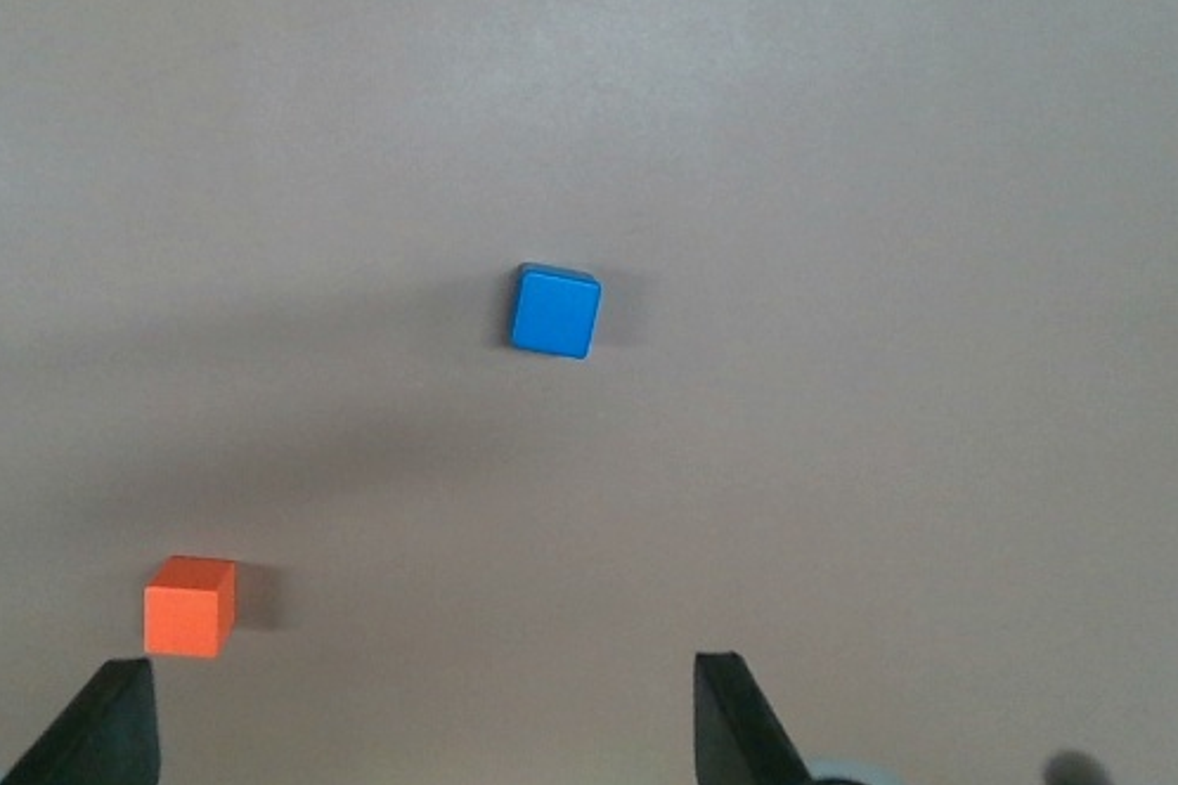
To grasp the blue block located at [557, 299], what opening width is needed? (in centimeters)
Approx. 4.9 centimeters.

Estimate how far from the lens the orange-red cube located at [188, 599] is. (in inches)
Approx. 24.3 inches.

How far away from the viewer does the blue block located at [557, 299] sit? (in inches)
Approx. 22.8 inches.

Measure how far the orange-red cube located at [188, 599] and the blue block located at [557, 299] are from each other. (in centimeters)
Approx. 32.0 centimeters.

